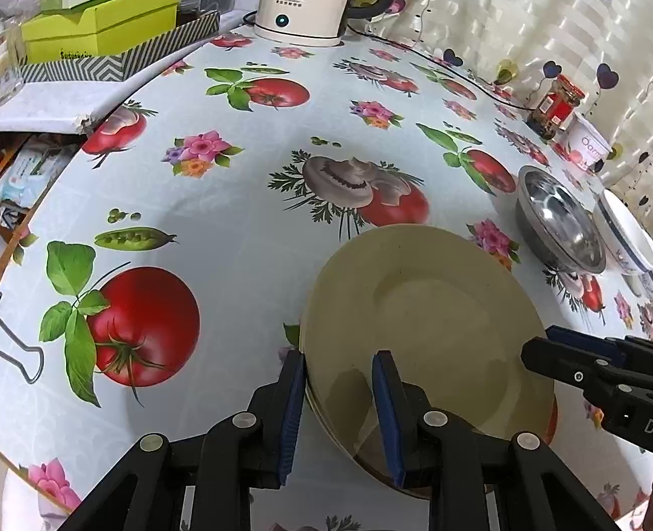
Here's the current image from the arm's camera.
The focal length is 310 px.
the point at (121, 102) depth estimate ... 26.1 cm
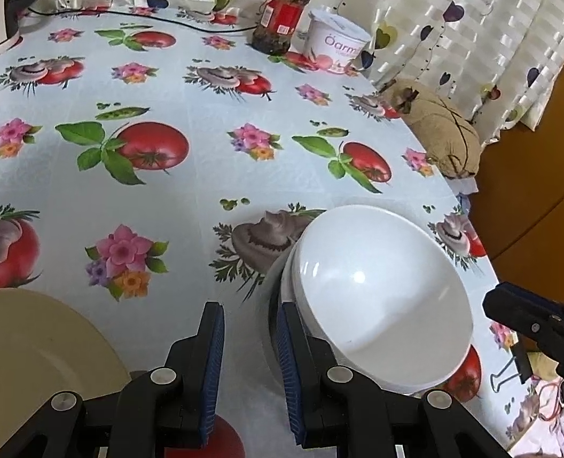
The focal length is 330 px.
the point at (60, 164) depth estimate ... 22.6 cm
